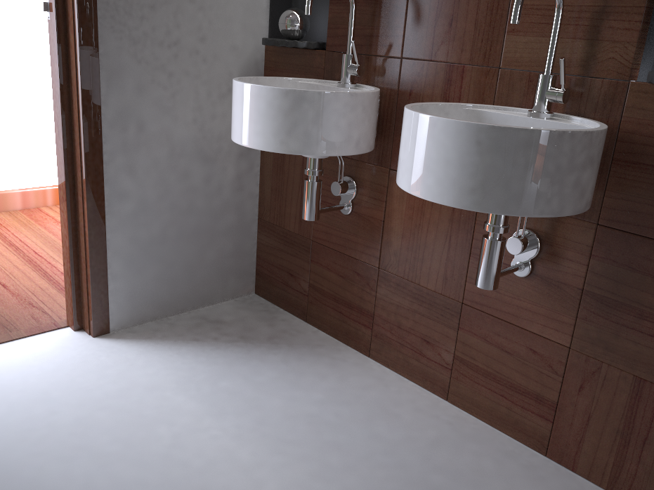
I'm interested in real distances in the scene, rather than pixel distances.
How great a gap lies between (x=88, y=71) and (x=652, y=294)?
5.19 ft

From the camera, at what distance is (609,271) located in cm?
143

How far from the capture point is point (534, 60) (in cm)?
147

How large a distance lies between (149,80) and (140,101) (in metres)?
0.07

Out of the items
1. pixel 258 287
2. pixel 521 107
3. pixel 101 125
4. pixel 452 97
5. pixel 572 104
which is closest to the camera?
pixel 572 104

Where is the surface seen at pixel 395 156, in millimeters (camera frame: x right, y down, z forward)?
(200, -259, 1835)

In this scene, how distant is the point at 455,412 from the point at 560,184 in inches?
33.9

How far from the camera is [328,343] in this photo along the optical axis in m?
2.14

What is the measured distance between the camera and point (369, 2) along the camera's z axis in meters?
1.81

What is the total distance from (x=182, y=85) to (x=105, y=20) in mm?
316

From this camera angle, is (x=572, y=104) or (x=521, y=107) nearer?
(x=572, y=104)

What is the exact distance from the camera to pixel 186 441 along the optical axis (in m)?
1.58

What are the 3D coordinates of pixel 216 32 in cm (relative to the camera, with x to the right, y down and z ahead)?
(-36, -70, 204)

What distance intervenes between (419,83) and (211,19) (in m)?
0.75

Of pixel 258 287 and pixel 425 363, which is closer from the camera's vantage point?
pixel 425 363

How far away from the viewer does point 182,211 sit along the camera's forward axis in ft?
7.04

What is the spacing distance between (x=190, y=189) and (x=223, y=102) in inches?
12.6

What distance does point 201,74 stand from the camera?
2.04 meters

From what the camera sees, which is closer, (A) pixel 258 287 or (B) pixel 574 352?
(B) pixel 574 352

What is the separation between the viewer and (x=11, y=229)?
2986 millimetres

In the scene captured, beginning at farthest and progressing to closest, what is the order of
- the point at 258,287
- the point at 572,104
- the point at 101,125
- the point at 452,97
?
1. the point at 258,287
2. the point at 101,125
3. the point at 452,97
4. the point at 572,104

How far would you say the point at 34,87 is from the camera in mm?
3180

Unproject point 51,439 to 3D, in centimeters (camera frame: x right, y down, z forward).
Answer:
(-69, 48, 154)
